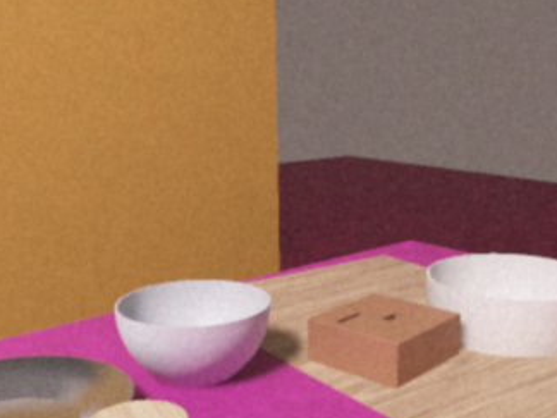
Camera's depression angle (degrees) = 11
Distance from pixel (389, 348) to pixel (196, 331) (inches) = 5.1
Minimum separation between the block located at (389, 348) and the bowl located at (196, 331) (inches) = 1.1
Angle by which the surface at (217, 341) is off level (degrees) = 81
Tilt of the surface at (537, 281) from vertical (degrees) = 6
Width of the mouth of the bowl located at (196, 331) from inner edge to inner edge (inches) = 4.1
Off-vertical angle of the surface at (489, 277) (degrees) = 6
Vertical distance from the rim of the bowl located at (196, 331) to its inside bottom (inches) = 1.8
